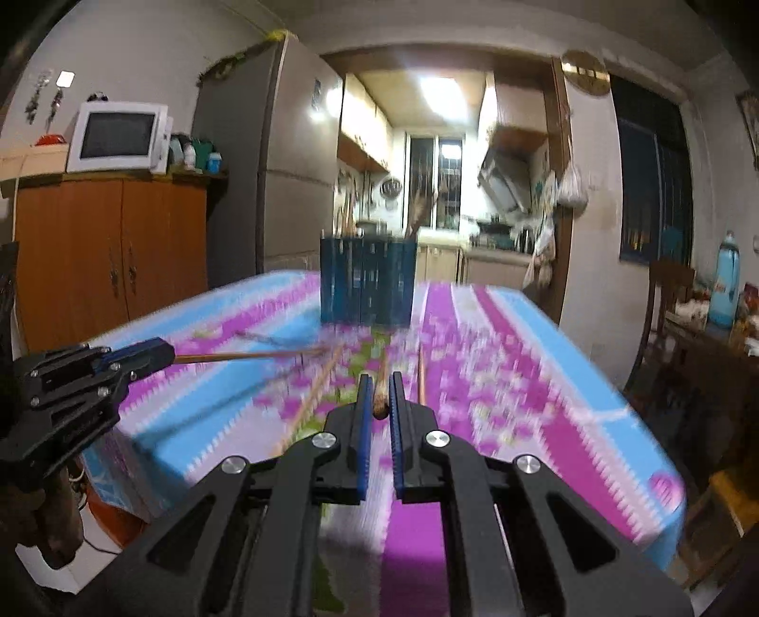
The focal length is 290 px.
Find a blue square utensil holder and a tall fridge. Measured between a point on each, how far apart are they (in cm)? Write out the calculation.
Blue square utensil holder: at (367, 275), depth ≈ 41.8 cm
Tall fridge: at (267, 107), depth ≈ 87.9 cm
Difference across the image ≈ 87.9 cm
Depth difference = 87.9 - 41.8 = 46.1 cm
Straight-line distance = √(difference across the image² + depth difference²) = √(87.9² + 46.1²) = 99.3 cm
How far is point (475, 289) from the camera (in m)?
0.79
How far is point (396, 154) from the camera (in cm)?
342.0
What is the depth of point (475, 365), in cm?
33.5
